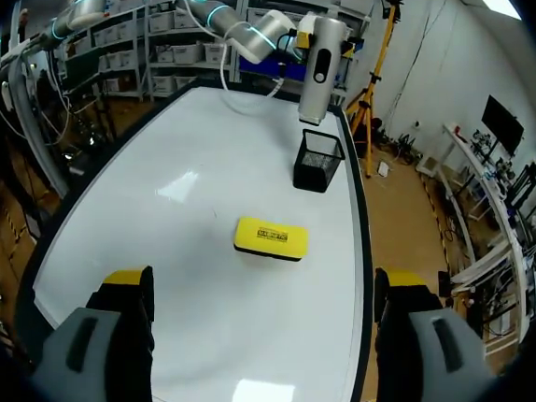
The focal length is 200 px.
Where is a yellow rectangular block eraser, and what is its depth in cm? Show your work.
Position in the image: (258, 236)
Edge pixels: (236, 232), (307, 246)
Apparent size = sqrt((307 - 236)^2 + (246 - 232)^2) = 72 px
Actual size ≈ 10.9 cm
Distance from the camera = focal length * actual size / apparent size = 200 * 10.9 / 72 = 30.3 cm
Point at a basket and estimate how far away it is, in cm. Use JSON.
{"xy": [320, 154], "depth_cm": 32.3}
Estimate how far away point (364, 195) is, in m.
0.410
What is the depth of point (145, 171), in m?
0.373
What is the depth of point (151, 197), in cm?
33.2
